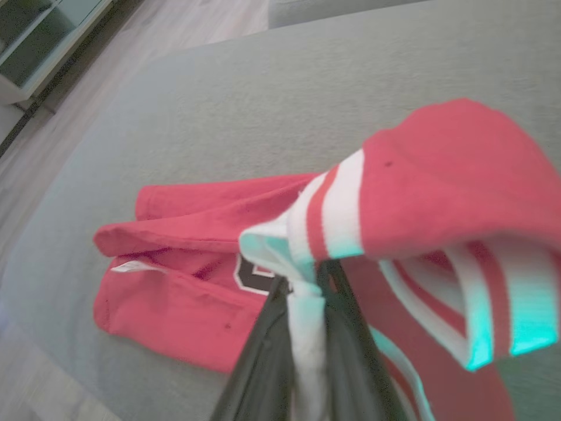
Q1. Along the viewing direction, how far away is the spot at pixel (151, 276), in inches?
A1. I'd estimate 9.7 in.

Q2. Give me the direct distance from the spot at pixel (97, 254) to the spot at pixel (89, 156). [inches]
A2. Looks like 7.7 in.

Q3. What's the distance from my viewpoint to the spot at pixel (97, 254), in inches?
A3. About 12.9 in from the camera.

